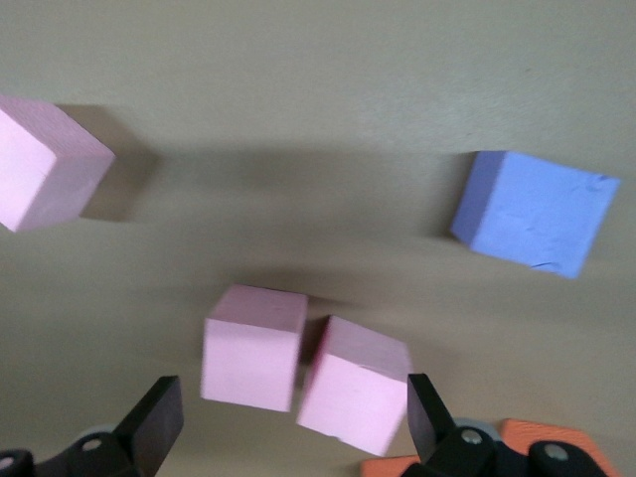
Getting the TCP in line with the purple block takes 12.9 cm right and 7.0 cm up.
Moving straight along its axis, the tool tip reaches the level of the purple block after 5.6 cm.
